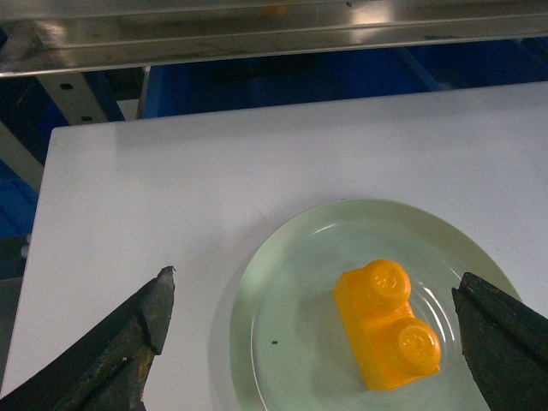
Along the optical axis, point x=261, y=158 is offset behind the yellow block at x=387, y=325 by 108 mm.
Point x=227, y=235 and the yellow block at x=387, y=325 are 123 mm apart.
Along the camera's viewing axis, point x=375, y=151 is 290 mm out.
Between point x=405, y=206 and point x=309, y=342, the one that lies farther from the camera is point x=405, y=206.
The distance from the camera to point x=397, y=183 is 275 mm.
